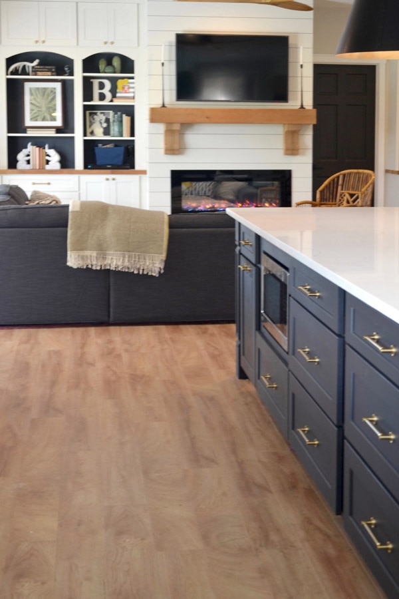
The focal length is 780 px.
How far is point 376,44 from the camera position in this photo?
2305 millimetres

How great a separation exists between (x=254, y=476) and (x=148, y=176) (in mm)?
5847

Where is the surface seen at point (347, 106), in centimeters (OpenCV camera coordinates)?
(177, -230, 934)

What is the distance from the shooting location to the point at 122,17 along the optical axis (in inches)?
331

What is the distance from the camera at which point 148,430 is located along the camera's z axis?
3264 millimetres

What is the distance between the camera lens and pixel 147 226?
4.94 metres

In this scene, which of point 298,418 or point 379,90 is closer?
point 298,418

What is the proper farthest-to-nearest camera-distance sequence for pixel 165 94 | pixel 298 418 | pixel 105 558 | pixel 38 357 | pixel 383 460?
pixel 165 94, pixel 38 357, pixel 298 418, pixel 105 558, pixel 383 460

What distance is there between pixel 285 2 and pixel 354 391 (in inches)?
145

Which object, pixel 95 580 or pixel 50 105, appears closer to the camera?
pixel 95 580

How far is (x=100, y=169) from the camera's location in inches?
339

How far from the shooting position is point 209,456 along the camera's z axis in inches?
117

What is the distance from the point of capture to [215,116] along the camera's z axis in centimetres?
802

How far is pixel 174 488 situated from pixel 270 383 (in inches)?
28.3

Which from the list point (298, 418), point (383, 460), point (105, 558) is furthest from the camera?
point (298, 418)

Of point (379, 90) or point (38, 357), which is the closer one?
point (38, 357)

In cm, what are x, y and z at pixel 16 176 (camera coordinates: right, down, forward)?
(-199, -134, 850)

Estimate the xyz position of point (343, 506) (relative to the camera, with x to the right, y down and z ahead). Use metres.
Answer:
(0.42, 0.60, 2.26)

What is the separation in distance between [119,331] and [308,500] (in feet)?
8.85

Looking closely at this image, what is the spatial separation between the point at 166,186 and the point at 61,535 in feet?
20.3

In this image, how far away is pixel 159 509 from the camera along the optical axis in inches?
98.8

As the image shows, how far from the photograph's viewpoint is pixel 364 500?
2045 millimetres

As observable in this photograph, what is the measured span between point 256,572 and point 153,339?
113 inches
